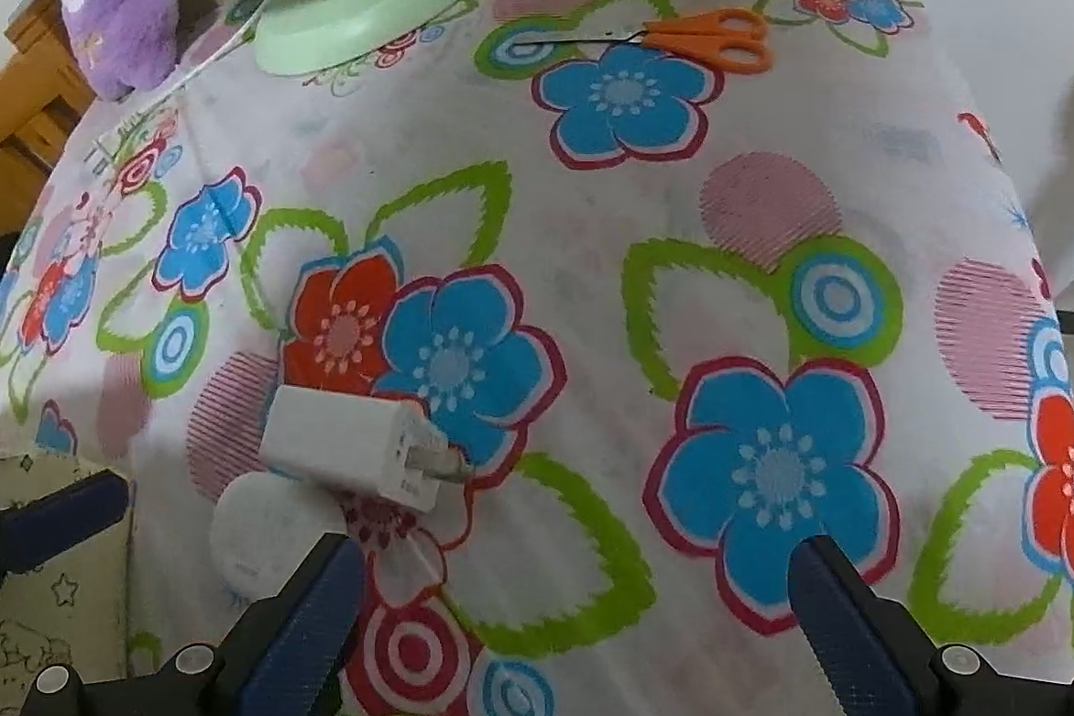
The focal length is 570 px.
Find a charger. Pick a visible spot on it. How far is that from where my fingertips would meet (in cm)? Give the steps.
Where the fingertips would meet: pixel (580, 542), depth ≈ 12.9 cm
Charger: pixel (378, 447), depth ≈ 14.4 cm
Forward = object depth - fingertip depth = 14.4 - 12.9 = 1.5 cm
Right of the fingertips ≈ -5.3 cm
Down from the fingertips ≈ -2.0 cm
Distance = √(forward² + right² + down²) = √(1.5² + (-5.3)² + (-2.0)²) = 5.9 cm
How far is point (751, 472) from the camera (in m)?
0.163
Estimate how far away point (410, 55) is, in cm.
26.1
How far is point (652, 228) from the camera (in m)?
0.197
